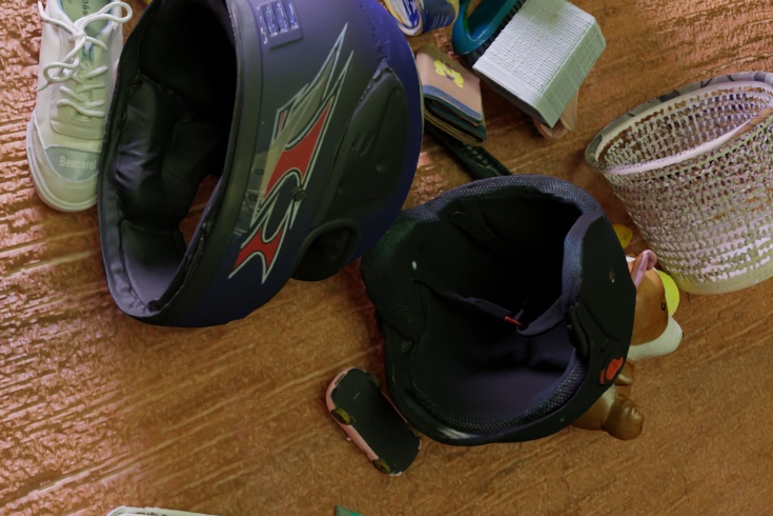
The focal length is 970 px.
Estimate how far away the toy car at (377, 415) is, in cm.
93.4
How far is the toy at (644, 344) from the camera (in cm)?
101.8
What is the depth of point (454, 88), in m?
1.000
